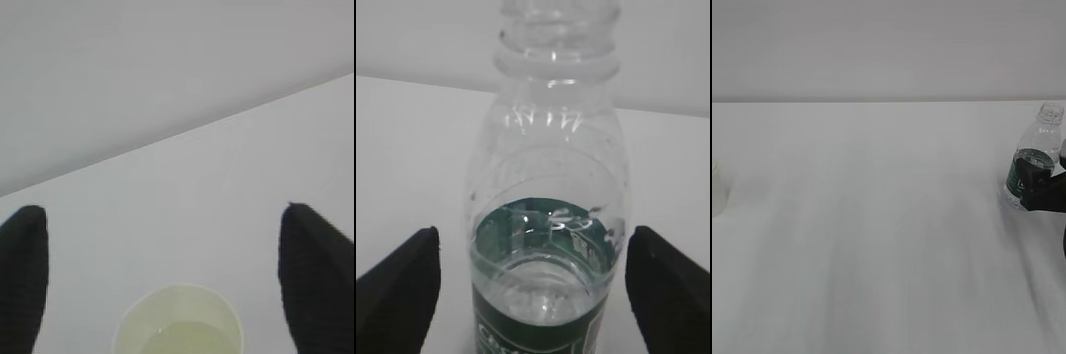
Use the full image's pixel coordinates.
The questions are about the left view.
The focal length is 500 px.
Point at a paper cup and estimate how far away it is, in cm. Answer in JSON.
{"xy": [179, 331], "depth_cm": 31.0}
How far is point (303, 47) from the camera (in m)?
0.598
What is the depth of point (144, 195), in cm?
51.3
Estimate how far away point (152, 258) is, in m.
0.440
